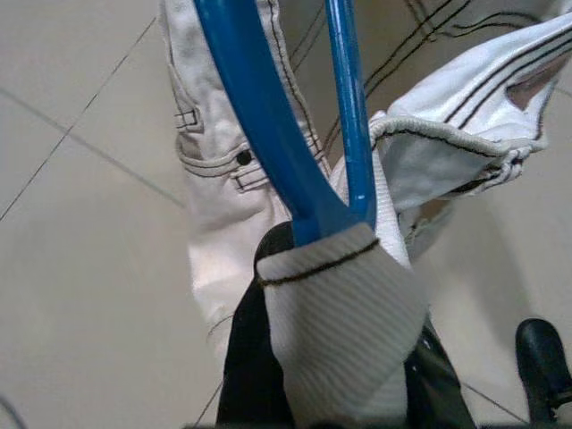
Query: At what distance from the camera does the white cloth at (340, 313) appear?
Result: Close to 6.2 centimetres.
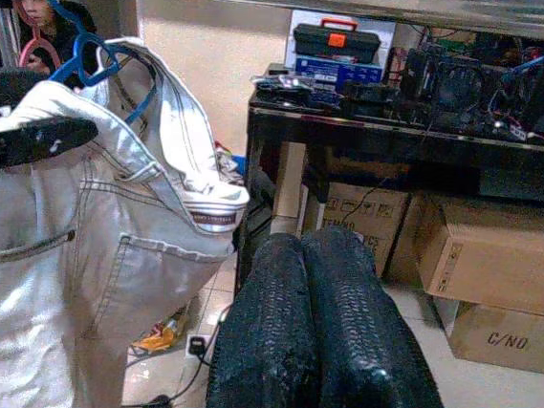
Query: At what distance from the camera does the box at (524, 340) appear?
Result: Close to 108.3 centimetres.
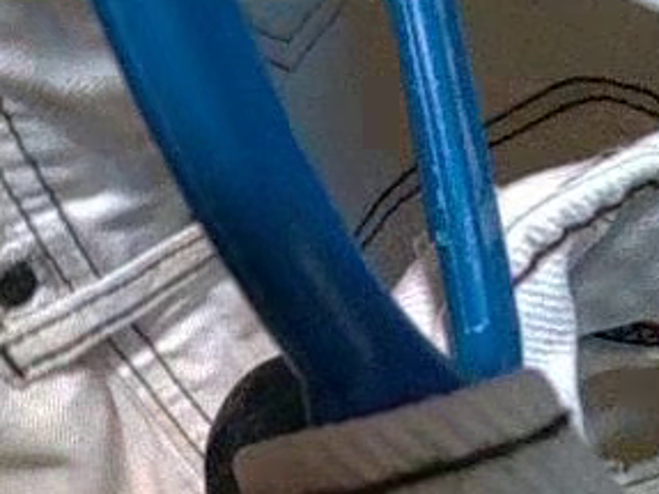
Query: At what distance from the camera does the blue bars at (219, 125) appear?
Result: Close to 5.8 centimetres.
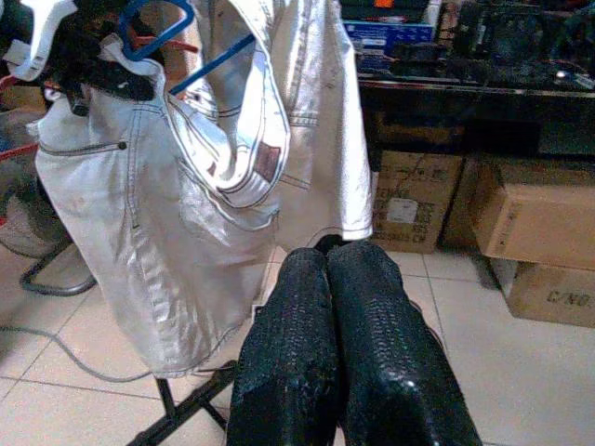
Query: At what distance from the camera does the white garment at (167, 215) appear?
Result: Close to 41.6 centimetres.
